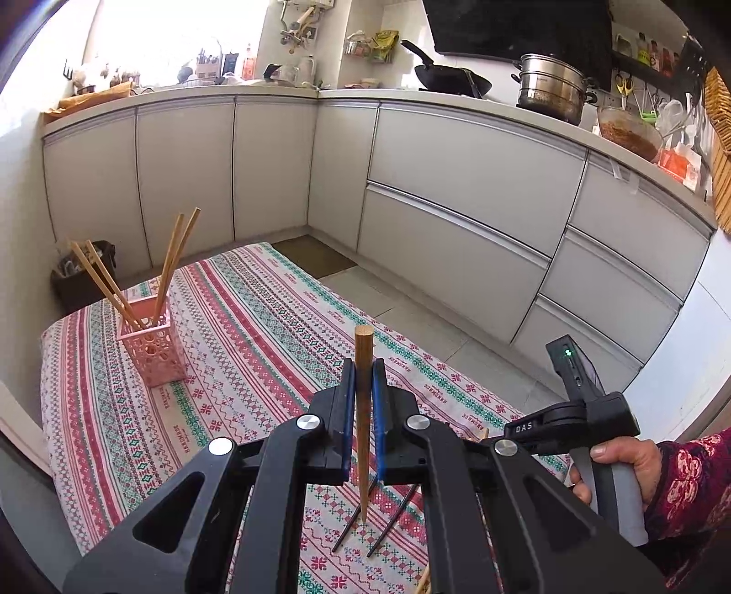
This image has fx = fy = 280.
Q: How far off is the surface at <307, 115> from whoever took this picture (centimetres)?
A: Roughly 104.7 cm.
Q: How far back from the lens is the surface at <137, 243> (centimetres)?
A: Roughly 80.6 cm.
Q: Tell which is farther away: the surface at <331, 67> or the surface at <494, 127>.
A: The surface at <331, 67>.
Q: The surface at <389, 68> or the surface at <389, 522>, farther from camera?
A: That would be the surface at <389, 68>.
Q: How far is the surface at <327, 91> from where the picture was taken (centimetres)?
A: 96.3 cm from the camera.
